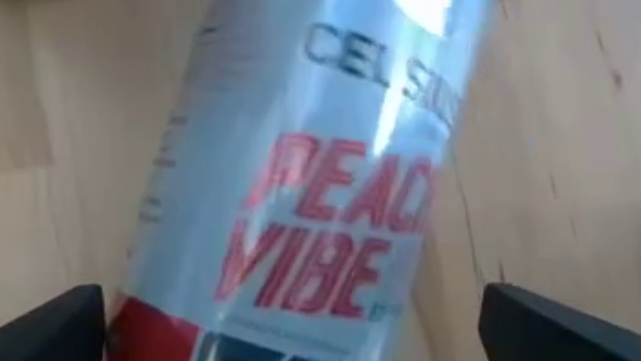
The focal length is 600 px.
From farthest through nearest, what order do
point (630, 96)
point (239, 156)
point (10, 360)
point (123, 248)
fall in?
1. point (630, 96)
2. point (123, 248)
3. point (239, 156)
4. point (10, 360)

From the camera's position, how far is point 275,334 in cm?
8.8

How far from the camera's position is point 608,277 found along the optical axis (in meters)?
0.160

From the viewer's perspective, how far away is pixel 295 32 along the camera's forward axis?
0.096 m

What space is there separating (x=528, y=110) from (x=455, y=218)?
3.4cm

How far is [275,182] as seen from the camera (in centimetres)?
9.1

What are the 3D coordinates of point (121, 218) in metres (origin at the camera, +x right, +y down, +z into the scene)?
(-0.051, 0.010, 0.146)

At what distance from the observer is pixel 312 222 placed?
0.092 m

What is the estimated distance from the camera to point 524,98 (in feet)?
0.535

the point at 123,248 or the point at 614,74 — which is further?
the point at 614,74

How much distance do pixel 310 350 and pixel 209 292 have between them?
0.058 ft

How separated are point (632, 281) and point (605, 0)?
74mm

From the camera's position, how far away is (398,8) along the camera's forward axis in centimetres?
10.0

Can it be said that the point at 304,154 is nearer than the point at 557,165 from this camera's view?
Yes

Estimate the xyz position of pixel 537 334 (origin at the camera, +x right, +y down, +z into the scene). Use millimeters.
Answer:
(32, 23, 93)

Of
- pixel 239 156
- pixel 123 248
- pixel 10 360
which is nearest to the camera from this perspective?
pixel 10 360

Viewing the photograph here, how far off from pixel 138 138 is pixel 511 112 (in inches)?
3.82

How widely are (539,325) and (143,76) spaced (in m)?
0.110

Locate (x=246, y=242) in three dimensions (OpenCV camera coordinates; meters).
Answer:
(-0.011, 0.009, 0.089)

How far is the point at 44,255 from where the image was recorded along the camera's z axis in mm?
143

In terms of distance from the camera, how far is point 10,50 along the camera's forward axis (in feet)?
0.486

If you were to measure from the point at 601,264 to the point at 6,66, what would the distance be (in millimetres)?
162

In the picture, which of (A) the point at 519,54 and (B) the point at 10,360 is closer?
(B) the point at 10,360
